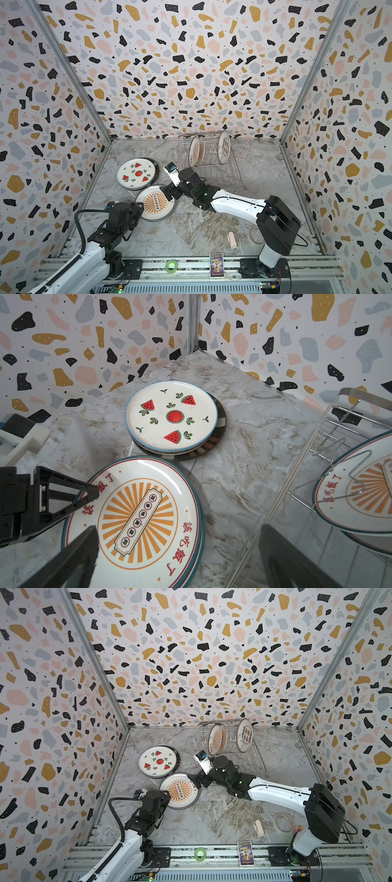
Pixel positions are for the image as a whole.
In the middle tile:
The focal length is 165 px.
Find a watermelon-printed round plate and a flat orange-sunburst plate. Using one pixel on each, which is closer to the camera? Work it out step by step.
Watermelon-printed round plate: at (171, 416), depth ~ 37.5 cm
Flat orange-sunburst plate: at (142, 517), depth ~ 26.6 cm
Comparison: 26.6 < 37.5
Closer to the camera: flat orange-sunburst plate
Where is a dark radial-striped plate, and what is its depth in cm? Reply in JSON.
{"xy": [221, 424], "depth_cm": 36.5}
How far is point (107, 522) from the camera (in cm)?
26.3
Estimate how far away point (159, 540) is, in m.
0.246
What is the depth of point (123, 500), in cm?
28.1
